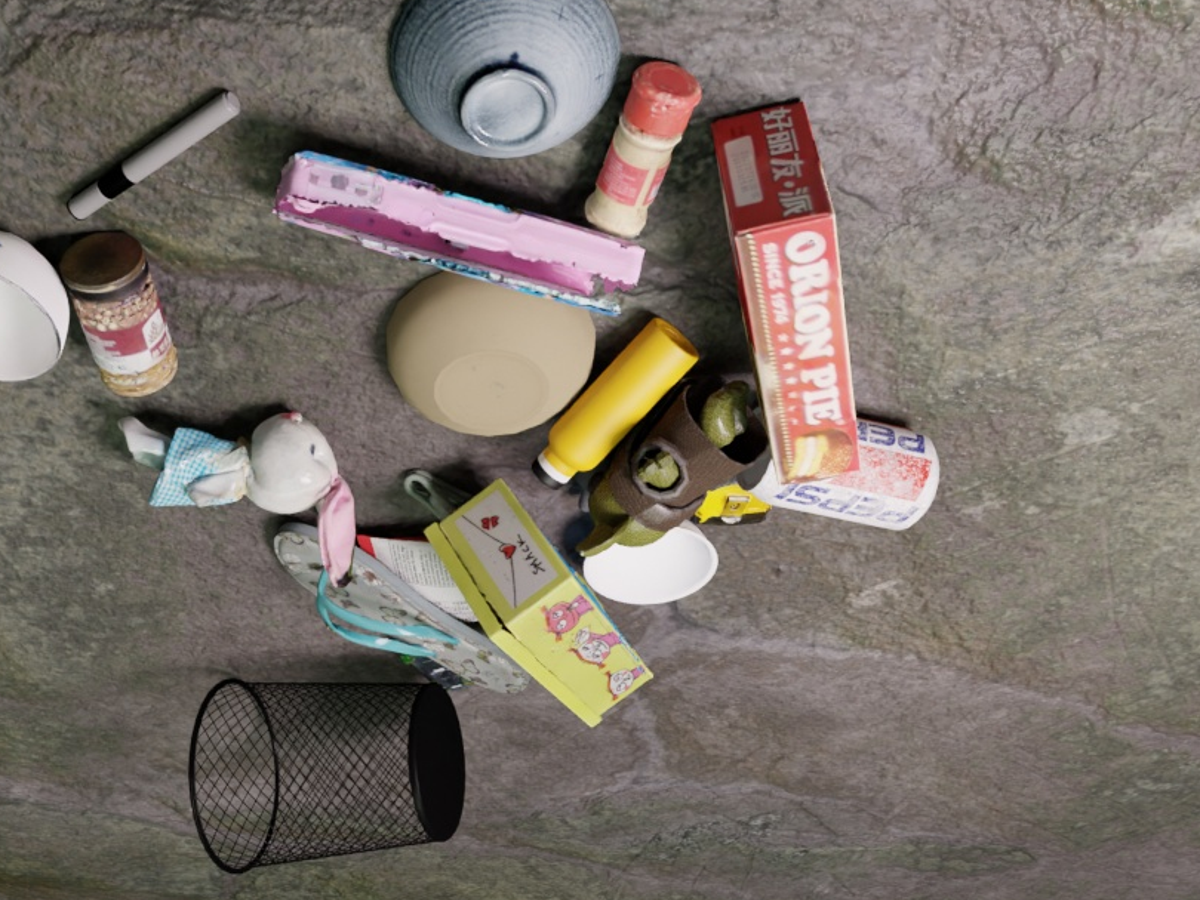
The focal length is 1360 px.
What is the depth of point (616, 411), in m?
0.962
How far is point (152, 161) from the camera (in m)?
0.845
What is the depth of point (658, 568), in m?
1.121
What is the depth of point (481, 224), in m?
0.837
